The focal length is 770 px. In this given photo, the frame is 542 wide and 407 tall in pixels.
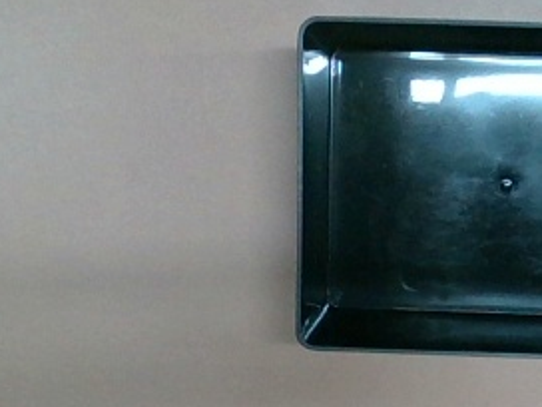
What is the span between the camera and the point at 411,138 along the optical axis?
644 mm

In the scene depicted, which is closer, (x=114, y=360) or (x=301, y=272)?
(x=301, y=272)

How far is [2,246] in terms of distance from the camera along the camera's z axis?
73.3 cm

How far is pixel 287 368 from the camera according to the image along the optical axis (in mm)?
687

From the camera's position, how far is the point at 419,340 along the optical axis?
1.973 ft

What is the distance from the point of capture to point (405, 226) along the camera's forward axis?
25.66 inches

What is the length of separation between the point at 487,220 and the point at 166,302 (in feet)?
0.954

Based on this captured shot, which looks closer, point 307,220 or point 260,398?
point 307,220

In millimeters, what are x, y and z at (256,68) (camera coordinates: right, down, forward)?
(-10, -112, 669)

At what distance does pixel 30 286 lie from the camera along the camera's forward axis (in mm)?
731

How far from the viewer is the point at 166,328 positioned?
707 millimetres

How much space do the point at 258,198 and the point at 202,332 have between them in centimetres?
13.0

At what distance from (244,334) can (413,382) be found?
156mm

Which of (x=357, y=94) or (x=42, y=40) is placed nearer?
(x=357, y=94)

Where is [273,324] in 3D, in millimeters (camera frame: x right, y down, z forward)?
(4, 106, 686)

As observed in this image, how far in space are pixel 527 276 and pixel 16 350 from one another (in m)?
0.462

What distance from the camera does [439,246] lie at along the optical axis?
25.47 inches

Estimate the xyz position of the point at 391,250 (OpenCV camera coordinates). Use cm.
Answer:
(10.4, 4.0, 65.6)

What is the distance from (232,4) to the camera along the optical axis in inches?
26.30

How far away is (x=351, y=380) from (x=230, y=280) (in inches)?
5.44

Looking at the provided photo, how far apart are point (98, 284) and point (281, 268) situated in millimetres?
165
